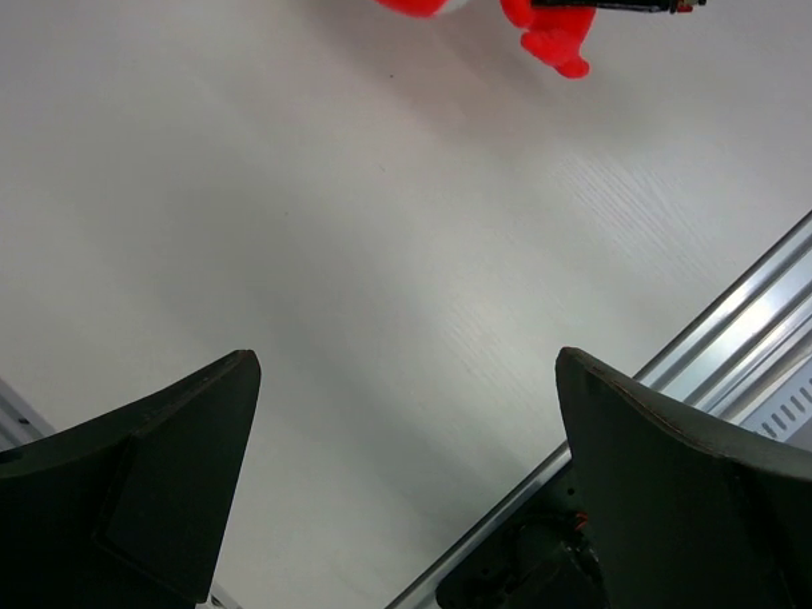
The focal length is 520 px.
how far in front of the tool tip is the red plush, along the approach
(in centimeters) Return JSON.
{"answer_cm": 25.2}

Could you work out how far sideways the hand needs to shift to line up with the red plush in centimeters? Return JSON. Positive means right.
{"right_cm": 9.1}

